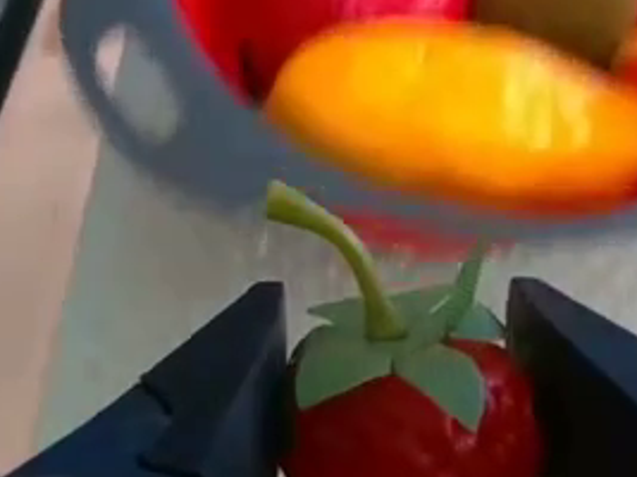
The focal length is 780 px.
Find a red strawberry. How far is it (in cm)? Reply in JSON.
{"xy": [404, 447], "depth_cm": 8.5}
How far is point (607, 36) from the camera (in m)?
0.239
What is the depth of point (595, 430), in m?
0.078
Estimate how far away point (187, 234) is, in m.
0.257
